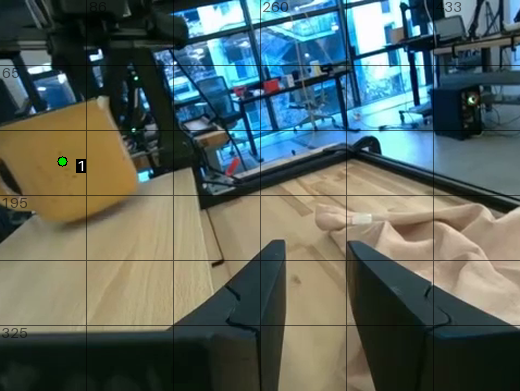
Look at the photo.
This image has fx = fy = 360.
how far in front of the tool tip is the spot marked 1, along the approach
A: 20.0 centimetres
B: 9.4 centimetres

A

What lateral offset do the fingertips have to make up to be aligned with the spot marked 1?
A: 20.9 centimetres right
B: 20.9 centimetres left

B

